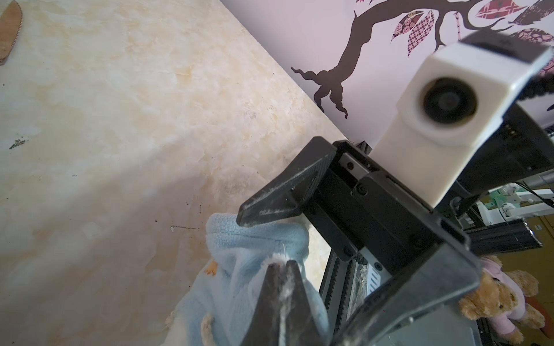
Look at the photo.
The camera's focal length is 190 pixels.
Along the camera's viewing axis, the surface at (506, 204) is ninety-seven centimetres out.
Between the surface at (188, 248) and the surface at (406, 306), the more distant from the lens is the surface at (188, 248).
In camera coordinates, the surface at (54, 231) has a depth of nineteen centimetres.
The segment joining the surface at (127, 173) and the surface at (483, 294) has a length of seventy-nine centimetres.
